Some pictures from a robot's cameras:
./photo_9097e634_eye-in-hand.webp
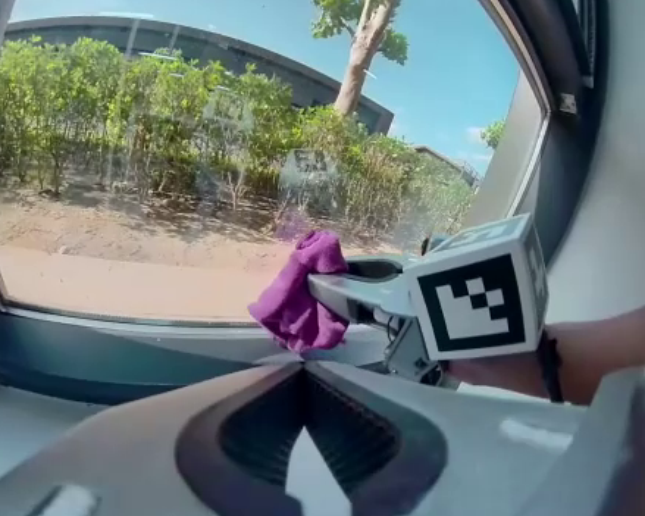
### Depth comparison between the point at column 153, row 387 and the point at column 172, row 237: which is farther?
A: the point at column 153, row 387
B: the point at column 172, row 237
B: the point at column 172, row 237

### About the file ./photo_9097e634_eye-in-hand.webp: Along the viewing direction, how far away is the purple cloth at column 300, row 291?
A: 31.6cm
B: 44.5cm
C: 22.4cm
C: 22.4cm

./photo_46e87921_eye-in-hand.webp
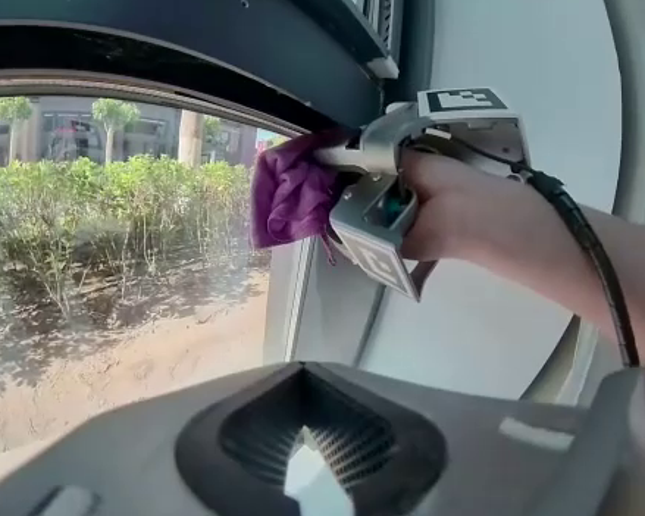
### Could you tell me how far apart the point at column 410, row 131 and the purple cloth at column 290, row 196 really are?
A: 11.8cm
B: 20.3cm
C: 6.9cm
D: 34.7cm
A: 11.8cm

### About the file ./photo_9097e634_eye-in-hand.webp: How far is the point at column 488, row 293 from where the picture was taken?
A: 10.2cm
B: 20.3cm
A: 10.2cm

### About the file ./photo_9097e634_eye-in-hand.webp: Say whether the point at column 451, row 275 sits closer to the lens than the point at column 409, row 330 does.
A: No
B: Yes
B: Yes

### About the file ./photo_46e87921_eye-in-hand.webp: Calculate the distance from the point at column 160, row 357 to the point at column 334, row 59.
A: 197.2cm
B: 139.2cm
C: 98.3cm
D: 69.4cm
C: 98.3cm

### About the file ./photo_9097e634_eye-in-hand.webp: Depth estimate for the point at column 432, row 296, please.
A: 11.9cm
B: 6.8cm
A: 11.9cm

